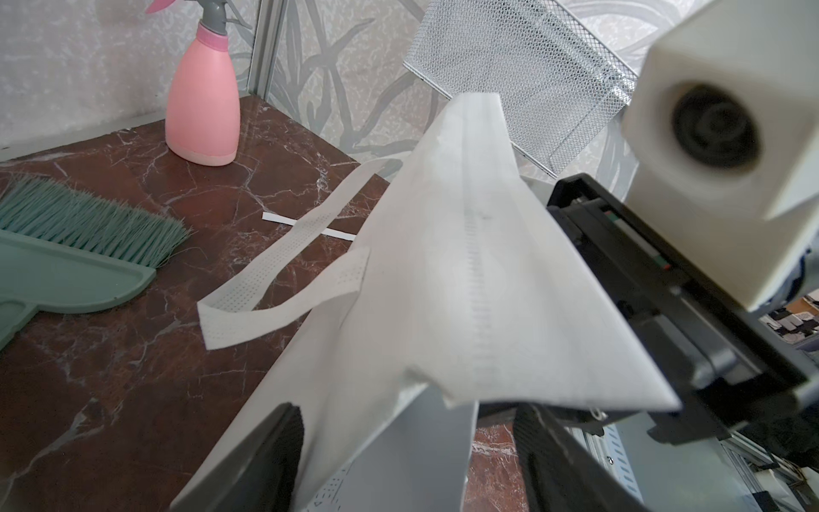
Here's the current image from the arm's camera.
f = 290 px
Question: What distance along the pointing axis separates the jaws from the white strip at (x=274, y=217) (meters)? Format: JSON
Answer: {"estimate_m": 0.318}

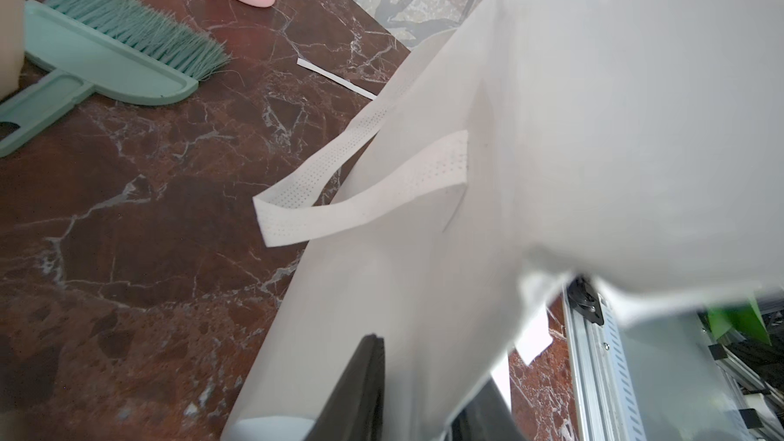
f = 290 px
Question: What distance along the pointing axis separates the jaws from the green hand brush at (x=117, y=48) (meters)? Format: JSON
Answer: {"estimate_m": 0.219}

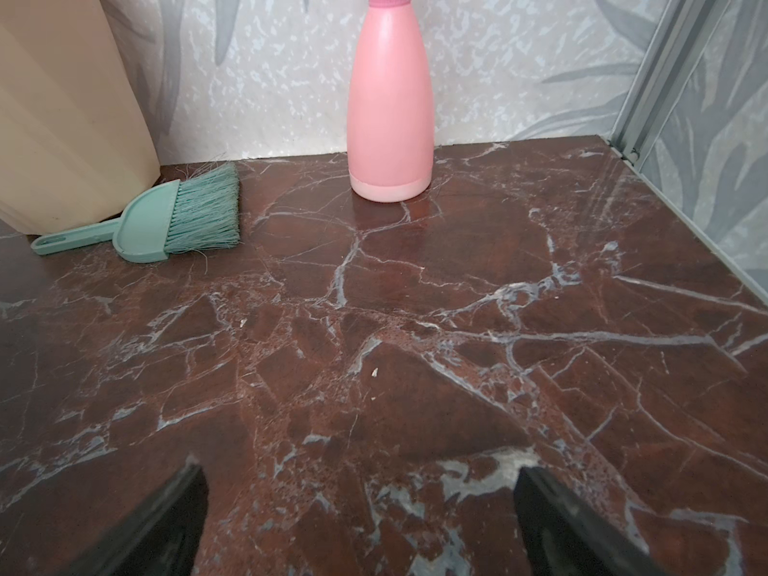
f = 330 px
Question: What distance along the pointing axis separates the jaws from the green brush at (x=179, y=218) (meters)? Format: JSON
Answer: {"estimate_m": 0.246}

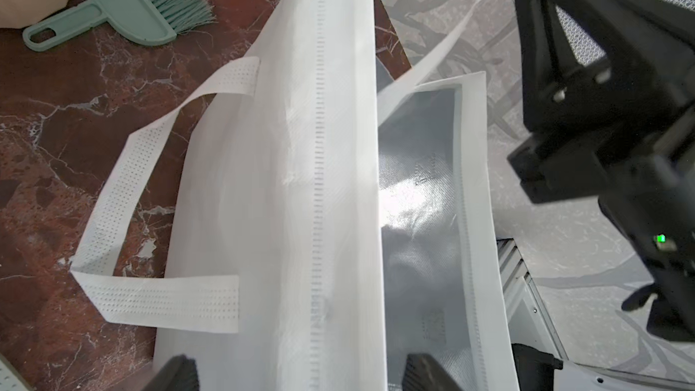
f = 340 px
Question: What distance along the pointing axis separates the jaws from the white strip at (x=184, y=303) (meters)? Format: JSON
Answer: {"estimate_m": 0.070}

